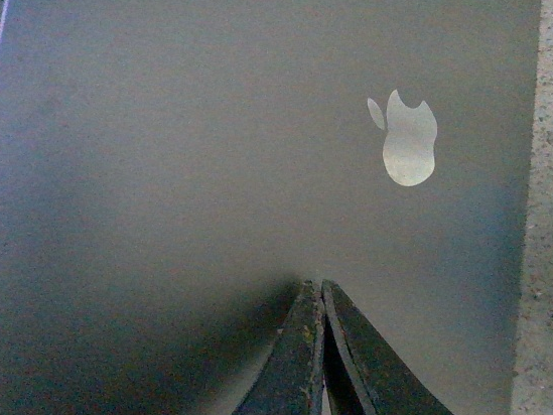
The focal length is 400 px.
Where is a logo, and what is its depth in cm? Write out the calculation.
Location: (409, 138)
Edge pixels: (394, 89), (421, 183)
Size in pixels = sqrt((421 - 394)**2 + (183 - 89)**2) = 98 px
Physical size ~ 3.4 cm
Distance from the camera = focal length * physical size / size in pixels = 400 * 3.4 / 98 = 13.9 cm
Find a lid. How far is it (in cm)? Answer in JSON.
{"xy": [206, 138], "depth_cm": 9.0}
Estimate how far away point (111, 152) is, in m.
0.08
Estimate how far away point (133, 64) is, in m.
0.08
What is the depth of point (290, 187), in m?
0.10
